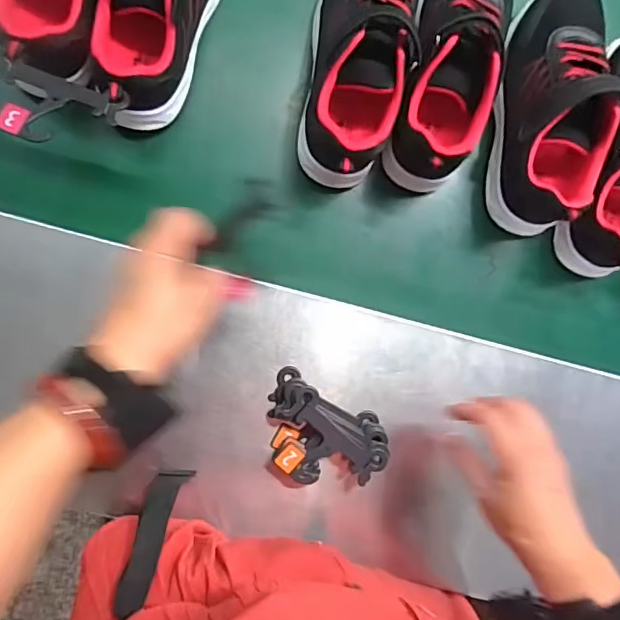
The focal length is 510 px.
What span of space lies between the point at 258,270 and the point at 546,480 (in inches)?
11.86

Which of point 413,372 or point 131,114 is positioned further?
point 413,372

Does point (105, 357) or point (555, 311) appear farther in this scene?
point (555, 311)

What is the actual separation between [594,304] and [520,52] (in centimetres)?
25.6

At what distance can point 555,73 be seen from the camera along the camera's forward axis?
0.470 meters

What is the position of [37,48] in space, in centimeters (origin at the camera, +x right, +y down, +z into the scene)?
(-21.8, -20.9, 39.4)

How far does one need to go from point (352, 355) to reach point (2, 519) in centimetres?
31.3

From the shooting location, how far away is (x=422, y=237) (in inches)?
20.59

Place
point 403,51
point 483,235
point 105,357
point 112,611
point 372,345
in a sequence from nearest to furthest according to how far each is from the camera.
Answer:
1. point 105,357
2. point 112,611
3. point 403,51
4. point 372,345
5. point 483,235

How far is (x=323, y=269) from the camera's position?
0.523 m

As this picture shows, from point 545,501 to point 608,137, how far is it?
315mm

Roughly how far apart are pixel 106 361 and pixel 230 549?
0.181 metres

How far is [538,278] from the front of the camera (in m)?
0.536

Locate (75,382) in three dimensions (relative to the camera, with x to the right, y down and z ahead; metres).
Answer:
(-0.140, 0.043, 0.290)

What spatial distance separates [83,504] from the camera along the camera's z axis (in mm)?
478

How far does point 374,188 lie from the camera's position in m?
0.514

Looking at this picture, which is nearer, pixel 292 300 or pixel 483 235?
pixel 292 300

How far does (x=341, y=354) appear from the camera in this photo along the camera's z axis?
0.482 meters

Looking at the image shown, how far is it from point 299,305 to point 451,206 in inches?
7.41

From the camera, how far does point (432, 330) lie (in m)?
0.493

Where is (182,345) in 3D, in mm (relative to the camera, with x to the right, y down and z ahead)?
(-86, 24, 335)

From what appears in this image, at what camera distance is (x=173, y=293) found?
13.12 inches

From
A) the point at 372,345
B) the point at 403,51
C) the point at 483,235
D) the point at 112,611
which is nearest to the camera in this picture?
the point at 112,611
